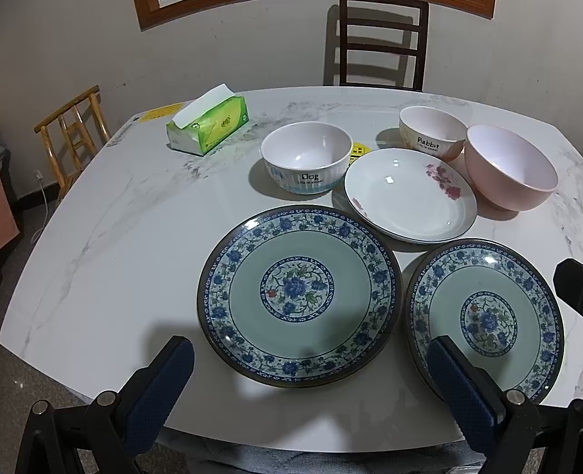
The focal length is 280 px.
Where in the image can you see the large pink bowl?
(510, 174)

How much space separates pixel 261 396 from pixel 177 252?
0.201 meters

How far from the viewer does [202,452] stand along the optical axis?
0.218 metres

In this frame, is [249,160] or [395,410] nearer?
[395,410]

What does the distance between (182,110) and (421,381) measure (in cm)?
51.6

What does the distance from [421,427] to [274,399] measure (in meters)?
0.132

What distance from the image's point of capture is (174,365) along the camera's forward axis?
0.085m

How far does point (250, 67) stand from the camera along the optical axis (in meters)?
1.057

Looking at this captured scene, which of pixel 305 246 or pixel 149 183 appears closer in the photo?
pixel 305 246

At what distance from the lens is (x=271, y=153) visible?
0.354 meters

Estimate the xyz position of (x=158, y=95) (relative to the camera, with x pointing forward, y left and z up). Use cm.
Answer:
(112.8, 65.4, 69.9)

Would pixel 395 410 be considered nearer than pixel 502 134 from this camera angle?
Yes

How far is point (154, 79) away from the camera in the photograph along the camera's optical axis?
106.5 cm

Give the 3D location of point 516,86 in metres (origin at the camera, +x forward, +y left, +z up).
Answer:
(0.924, -1.126, 0.815)

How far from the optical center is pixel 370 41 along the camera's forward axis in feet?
3.087

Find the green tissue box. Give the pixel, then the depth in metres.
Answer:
(208,125), 0.438 metres

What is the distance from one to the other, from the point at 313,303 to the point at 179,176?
0.316 meters

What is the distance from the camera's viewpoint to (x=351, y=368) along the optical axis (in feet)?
0.665

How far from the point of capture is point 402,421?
0.601 ft
